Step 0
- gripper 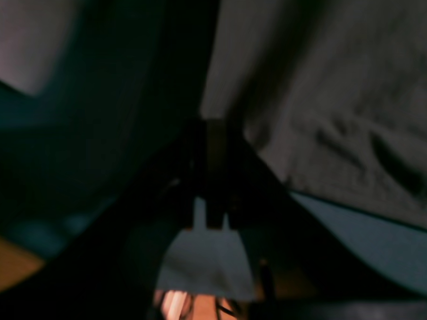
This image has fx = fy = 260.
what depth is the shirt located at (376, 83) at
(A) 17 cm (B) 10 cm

A

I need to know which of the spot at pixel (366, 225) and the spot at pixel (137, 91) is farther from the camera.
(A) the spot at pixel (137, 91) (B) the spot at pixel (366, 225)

B

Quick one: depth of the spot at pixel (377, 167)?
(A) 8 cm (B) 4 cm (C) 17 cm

C

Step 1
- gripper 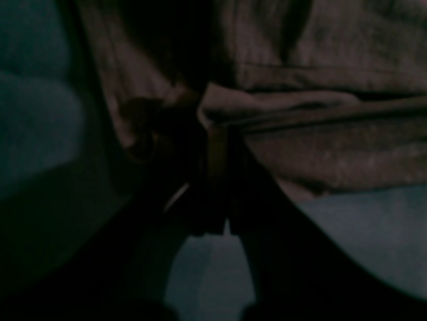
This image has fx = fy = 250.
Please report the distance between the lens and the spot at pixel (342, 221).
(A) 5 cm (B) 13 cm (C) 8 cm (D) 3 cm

B

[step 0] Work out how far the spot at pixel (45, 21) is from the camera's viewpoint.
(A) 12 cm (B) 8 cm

A

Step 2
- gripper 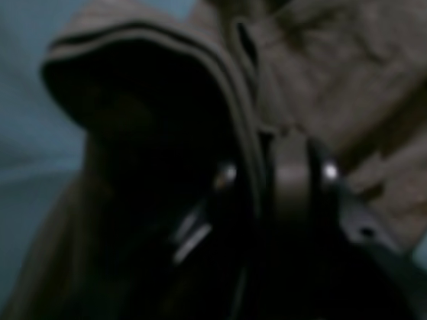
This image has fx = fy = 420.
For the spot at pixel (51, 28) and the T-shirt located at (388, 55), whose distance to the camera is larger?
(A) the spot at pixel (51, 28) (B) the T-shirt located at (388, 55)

A

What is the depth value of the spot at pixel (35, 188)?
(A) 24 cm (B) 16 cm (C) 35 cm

A

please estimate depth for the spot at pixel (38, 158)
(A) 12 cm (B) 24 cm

B

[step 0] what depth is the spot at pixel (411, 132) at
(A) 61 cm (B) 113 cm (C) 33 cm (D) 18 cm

D

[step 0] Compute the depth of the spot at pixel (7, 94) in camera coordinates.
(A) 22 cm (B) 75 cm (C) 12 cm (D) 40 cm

C

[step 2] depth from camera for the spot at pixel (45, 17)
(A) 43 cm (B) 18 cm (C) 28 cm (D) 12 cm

C

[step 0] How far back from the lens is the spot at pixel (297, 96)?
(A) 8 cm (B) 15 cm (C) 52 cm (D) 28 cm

B

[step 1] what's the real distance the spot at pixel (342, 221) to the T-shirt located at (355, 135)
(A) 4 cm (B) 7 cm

A

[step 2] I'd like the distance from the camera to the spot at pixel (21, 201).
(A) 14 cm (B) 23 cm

B

